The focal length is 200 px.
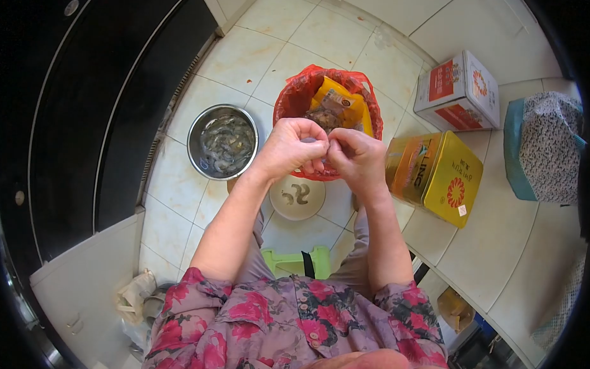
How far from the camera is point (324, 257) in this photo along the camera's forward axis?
773mm

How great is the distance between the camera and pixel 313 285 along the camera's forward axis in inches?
13.35

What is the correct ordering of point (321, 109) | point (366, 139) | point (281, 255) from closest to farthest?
point (366, 139), point (321, 109), point (281, 255)

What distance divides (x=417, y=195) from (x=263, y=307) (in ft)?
1.55

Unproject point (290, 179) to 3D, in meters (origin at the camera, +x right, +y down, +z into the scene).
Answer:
(-0.017, -0.019, 0.780)

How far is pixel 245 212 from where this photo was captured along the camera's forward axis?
272 mm

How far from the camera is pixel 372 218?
0.28 metres

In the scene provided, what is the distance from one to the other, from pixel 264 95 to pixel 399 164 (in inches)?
22.46

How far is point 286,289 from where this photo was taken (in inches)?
12.76

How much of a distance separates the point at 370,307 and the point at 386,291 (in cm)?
6.9

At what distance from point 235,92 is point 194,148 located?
0.916ft

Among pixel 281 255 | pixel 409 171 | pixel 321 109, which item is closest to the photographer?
pixel 409 171

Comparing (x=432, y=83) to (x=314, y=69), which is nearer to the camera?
(x=314, y=69)

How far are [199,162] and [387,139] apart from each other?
0.78m

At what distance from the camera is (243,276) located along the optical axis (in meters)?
0.35

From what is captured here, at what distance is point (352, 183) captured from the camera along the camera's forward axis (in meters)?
0.27

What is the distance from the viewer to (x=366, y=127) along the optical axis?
0.44 metres

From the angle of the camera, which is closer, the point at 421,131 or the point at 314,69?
the point at 314,69

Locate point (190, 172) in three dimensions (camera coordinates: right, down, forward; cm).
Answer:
(-45.3, -5.6, 76.2)

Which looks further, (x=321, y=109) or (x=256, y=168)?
(x=321, y=109)

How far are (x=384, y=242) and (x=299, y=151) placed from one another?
0.20 m

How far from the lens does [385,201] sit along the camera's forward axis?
26.3 centimetres

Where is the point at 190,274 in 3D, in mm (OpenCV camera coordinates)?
(-168, 142, 255)
